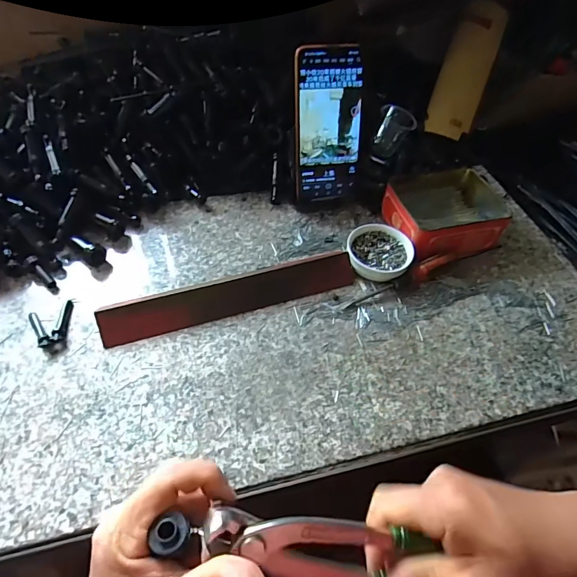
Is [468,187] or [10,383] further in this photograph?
[468,187]

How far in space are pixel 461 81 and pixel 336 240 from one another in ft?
1.183

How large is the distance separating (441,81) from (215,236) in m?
0.440

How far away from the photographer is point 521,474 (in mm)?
763

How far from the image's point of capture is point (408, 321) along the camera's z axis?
42.8 centimetres

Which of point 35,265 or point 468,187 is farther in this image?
point 468,187

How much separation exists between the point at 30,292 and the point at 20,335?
0.173ft

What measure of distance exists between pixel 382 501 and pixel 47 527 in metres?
0.239

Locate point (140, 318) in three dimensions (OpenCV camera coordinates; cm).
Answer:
(-14.3, 2.9, 39.9)

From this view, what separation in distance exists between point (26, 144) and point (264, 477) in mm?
447

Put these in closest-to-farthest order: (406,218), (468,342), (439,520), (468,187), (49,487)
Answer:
(439,520) < (49,487) < (468,342) < (406,218) < (468,187)

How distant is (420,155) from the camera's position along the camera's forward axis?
0.551 meters

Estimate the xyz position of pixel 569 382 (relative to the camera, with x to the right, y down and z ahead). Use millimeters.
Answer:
(270, 90, 395)

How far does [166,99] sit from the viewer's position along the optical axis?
497 millimetres

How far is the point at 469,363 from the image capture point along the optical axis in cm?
40.1

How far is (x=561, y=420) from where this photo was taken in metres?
0.751

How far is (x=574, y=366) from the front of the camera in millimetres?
406

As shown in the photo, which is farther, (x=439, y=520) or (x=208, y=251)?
(x=208, y=251)

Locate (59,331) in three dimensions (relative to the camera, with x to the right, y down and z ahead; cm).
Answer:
(-21.7, 4.1, 39.1)

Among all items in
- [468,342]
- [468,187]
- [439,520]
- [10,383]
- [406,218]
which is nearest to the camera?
[439,520]

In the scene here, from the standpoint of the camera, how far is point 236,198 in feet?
1.773

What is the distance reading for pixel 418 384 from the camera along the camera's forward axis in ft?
1.258

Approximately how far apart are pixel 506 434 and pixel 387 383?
0.550m
